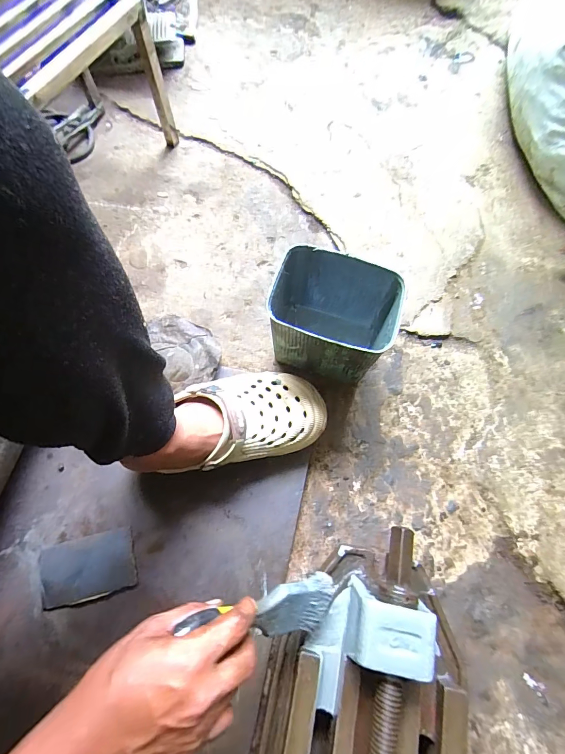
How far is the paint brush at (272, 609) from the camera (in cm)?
33.5
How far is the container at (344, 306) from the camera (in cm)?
51.3
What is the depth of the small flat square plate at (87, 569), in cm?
46.5
